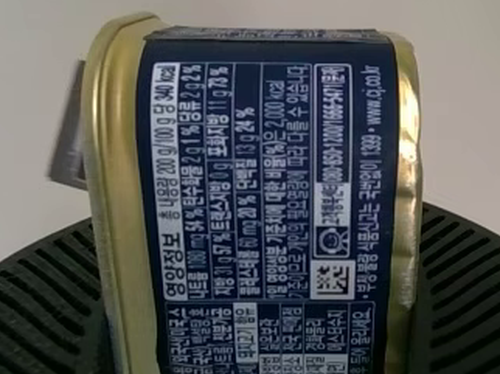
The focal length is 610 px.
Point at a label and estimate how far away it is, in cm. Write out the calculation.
Location: (258, 214)
Edges: (152, 267), (388, 267)
Span in the image = 388 − 152 = 236 px
True span ≈ 3.6 cm
Depth = focal length × true span / span in the image = 610 × 3.6 / 236 = 9.3 cm
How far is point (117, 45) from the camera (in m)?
0.089
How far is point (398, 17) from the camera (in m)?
0.278
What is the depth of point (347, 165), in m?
0.090
